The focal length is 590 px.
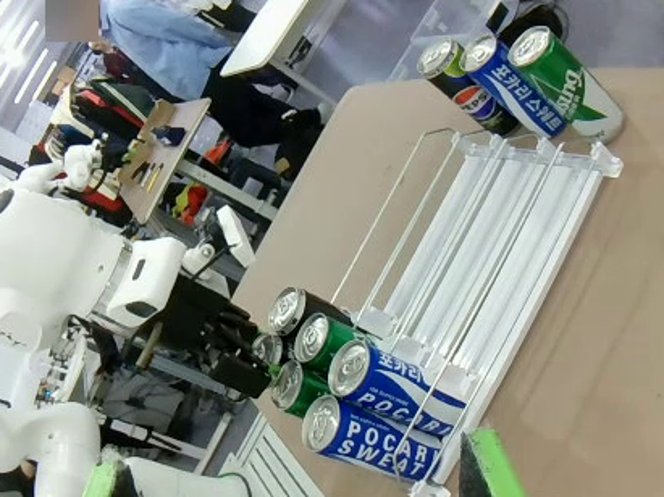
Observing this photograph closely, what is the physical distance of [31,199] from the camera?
48.0 centimetres

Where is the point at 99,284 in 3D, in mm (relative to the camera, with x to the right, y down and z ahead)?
(-209, 30, 499)

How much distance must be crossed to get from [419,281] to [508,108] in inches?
8.96

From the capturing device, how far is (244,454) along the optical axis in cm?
111.8

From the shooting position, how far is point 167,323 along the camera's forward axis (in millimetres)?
530

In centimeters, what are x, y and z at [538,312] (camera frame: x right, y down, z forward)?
(19.8, 5.9, 53.5)

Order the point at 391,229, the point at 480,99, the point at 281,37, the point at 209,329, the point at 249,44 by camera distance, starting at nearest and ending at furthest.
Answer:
1. the point at 209,329
2. the point at 480,99
3. the point at 391,229
4. the point at 281,37
5. the point at 249,44

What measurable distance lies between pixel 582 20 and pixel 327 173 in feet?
5.299

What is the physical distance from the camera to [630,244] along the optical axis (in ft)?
1.579

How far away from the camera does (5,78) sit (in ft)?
15.693

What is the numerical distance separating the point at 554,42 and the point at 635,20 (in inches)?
67.00

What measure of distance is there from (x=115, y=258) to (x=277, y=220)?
0.641 m

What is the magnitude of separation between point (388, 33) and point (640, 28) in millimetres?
2041

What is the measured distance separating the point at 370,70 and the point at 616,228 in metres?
3.222

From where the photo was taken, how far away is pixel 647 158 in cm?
50.6

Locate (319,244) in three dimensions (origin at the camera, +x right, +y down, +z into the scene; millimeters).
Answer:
(-21, -7, 952)

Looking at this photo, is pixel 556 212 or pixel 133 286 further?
pixel 556 212

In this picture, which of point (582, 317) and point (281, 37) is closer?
point (582, 317)

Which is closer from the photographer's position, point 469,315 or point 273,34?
point 469,315

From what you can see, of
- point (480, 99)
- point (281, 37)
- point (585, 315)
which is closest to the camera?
point (585, 315)

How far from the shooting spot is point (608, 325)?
465mm

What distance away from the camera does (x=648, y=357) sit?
419mm

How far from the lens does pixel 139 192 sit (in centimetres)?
263.5
